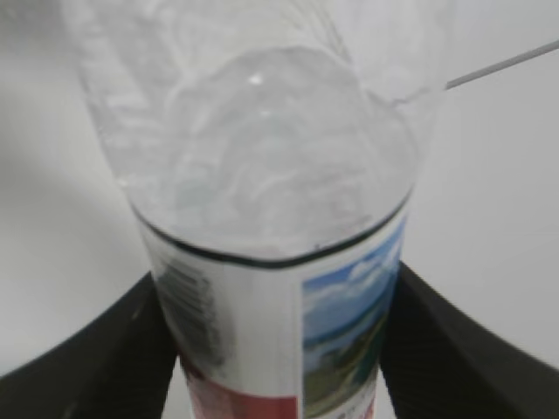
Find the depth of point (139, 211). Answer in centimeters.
around 25.5 centimeters
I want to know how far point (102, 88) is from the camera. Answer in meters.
around 0.275 meters
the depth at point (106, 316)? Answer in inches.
around 3.4 inches
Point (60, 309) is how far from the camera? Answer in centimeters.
around 22.1 centimeters
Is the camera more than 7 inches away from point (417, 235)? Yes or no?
yes
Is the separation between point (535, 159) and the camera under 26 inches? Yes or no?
yes
